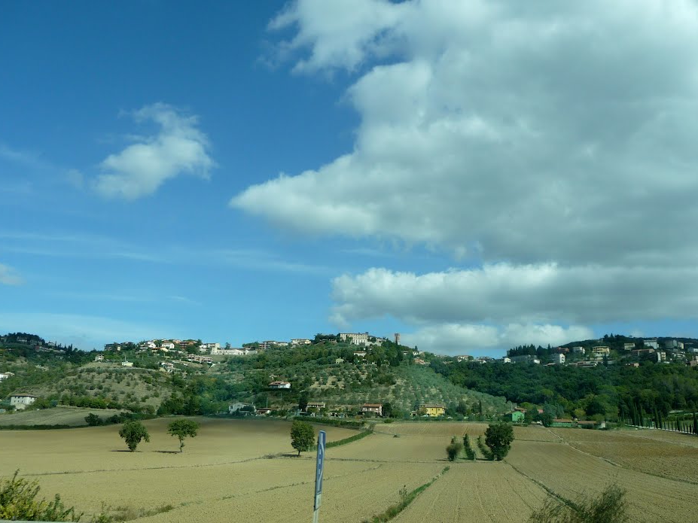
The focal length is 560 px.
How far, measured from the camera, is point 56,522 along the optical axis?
11.2 meters

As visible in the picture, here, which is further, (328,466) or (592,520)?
(328,466)

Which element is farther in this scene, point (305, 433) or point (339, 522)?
point (305, 433)

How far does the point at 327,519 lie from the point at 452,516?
6.90 m

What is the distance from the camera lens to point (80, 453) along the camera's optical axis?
76.1 meters

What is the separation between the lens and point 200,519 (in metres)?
30.7

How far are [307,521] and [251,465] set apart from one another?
1498 inches

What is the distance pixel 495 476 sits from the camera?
184 ft

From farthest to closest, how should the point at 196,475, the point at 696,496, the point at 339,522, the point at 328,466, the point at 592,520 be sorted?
1. the point at 328,466
2. the point at 196,475
3. the point at 696,496
4. the point at 339,522
5. the point at 592,520

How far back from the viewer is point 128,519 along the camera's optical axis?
3078cm

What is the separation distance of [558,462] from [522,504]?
43157 millimetres

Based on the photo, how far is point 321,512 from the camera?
3352 cm

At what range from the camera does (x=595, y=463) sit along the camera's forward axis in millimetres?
73581

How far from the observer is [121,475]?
171ft

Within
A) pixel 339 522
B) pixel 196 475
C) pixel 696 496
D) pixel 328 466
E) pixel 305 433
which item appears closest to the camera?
pixel 339 522

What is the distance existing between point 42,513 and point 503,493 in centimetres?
3453

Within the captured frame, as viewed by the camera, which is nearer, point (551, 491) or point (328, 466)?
point (551, 491)

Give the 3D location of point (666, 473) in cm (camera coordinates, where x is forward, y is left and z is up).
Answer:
(5986, -3411, -2287)

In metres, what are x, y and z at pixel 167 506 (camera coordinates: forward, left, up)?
(34.52, 11.17, -15.15)

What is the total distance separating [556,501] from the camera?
115 feet

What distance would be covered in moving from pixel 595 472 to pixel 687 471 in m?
10.2

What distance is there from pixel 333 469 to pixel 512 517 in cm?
3496

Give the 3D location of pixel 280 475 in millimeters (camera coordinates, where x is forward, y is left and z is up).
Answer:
(54547, 6669, -20969)
